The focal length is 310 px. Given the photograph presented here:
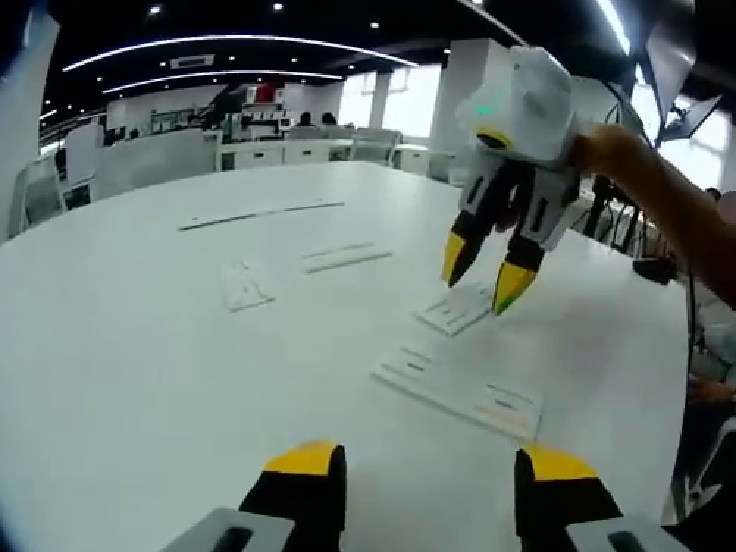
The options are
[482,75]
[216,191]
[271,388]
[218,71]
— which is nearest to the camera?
[271,388]

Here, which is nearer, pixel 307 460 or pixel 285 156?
pixel 307 460

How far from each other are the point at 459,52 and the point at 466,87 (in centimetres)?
65.5

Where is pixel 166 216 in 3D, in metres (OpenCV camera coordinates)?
(-0.373, -0.113, 0.475)

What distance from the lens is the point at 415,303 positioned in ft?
0.865

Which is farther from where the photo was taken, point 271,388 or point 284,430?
point 271,388

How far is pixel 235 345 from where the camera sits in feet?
0.655

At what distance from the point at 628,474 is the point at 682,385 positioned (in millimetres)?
148

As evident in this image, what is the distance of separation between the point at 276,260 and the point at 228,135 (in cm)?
525.0

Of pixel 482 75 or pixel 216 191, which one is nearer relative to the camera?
pixel 216 191

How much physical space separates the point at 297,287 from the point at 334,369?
10.9 cm

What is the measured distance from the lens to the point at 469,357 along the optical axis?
0.666 ft

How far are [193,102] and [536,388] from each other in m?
7.542

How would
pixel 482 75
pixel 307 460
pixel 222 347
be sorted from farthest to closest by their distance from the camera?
pixel 482 75 > pixel 222 347 > pixel 307 460

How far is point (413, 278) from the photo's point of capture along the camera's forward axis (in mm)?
306

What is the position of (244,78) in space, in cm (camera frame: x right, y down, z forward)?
(-288.1, -428.4, 540.9)

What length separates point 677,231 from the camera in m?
0.184

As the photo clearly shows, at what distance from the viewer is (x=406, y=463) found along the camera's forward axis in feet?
0.424

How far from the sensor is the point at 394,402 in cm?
16.5

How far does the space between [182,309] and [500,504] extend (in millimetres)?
264

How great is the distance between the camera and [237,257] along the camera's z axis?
0.327 meters

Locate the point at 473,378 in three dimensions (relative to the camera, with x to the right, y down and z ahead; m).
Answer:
(0.067, 0.066, 0.184)

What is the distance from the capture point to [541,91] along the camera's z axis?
0.140 meters
